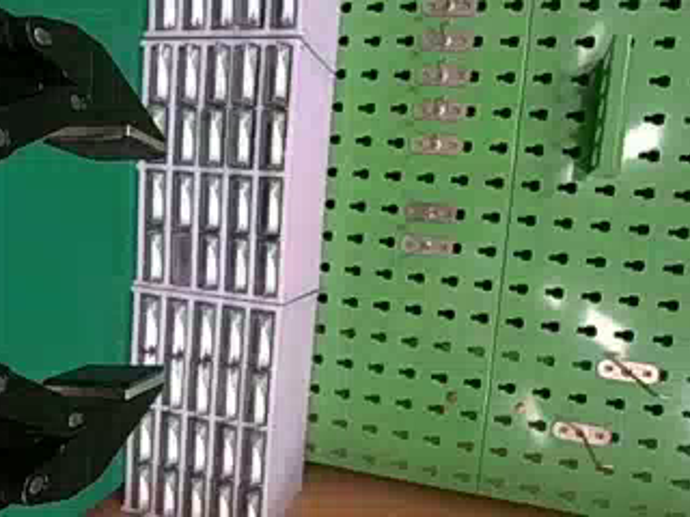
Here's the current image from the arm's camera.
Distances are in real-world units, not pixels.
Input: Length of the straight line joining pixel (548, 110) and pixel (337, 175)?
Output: 32.0 centimetres
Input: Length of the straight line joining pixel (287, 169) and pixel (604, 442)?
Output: 58.5 centimetres
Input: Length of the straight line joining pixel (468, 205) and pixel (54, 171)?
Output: 52.5 centimetres
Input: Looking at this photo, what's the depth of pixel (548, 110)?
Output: 64.3 centimetres
